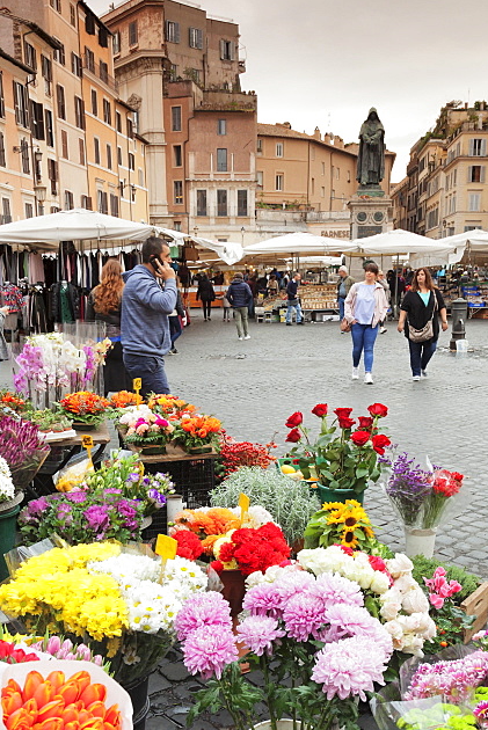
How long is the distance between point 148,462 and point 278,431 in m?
3.91

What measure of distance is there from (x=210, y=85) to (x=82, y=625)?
213 ft

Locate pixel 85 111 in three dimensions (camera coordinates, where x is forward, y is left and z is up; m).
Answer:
(41.42, 8.73, 13.76)

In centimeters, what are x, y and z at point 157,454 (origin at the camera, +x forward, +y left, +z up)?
(463, 56, -58)

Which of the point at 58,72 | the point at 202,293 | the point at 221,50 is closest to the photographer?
the point at 202,293

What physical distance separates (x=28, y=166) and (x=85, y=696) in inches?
1362

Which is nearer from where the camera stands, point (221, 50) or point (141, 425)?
point (141, 425)

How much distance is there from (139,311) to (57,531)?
295cm

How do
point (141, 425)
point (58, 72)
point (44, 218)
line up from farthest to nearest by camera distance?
point (58, 72)
point (44, 218)
point (141, 425)

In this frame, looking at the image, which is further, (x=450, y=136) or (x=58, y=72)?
(x=450, y=136)

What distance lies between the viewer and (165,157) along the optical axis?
2256 inches

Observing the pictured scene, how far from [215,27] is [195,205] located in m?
17.0

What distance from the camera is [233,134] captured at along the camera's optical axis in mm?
56876

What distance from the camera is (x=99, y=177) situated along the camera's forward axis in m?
43.4

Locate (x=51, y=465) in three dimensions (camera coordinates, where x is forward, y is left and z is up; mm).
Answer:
(5619, 1516, -792)

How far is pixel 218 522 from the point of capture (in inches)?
134

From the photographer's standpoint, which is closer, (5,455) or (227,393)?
(5,455)

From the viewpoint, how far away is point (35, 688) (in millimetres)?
1417

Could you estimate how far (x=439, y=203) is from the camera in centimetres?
6748

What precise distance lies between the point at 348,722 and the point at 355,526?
115cm

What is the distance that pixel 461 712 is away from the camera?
6.06ft

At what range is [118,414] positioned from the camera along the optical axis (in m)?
5.10

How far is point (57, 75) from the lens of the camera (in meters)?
37.5
